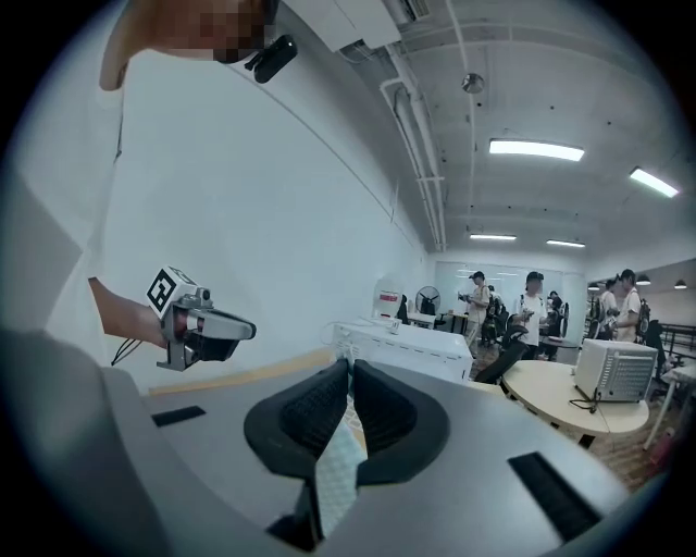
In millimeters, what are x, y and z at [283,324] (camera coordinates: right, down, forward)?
(-380, 255, 876)

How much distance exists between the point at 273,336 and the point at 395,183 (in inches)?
99.77

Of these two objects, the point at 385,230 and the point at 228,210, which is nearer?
the point at 228,210

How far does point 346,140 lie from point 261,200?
1046 mm

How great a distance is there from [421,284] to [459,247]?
1887 millimetres

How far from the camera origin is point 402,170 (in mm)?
2557

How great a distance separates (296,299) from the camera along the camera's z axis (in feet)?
3.117

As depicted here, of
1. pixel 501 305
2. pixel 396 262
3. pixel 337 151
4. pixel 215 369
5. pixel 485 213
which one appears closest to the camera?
pixel 215 369

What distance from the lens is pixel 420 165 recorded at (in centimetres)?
175.8

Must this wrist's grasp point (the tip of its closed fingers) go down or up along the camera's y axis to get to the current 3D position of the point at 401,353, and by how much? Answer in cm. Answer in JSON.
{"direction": "down", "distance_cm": 16.3}

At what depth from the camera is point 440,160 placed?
253.3cm

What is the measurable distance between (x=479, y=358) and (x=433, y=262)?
319.5cm

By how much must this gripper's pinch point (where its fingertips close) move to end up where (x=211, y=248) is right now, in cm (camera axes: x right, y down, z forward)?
(-55.5, -18.0, 43.7)

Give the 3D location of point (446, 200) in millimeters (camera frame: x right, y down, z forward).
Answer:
(2617, -2158, 3858)

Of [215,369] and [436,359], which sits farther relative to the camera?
[215,369]

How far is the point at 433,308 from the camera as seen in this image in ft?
15.079

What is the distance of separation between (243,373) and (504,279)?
6.155 meters

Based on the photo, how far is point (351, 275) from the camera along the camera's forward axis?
4.759ft

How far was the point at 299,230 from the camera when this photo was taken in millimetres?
925

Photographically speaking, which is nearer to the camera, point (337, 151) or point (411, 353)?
point (411, 353)

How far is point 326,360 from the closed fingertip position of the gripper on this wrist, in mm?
813

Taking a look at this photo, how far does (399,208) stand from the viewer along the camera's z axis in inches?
96.94

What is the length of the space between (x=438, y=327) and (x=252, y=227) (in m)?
5.506

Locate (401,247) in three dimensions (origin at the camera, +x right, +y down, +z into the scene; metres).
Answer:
(0.872, -0.547, 2.685)

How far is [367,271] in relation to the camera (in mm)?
1690

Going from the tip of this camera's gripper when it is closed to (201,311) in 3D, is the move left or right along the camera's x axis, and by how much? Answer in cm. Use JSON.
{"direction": "left", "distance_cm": 22.6}

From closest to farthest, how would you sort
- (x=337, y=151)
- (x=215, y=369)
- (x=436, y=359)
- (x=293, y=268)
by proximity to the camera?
(x=436, y=359) → (x=215, y=369) → (x=293, y=268) → (x=337, y=151)
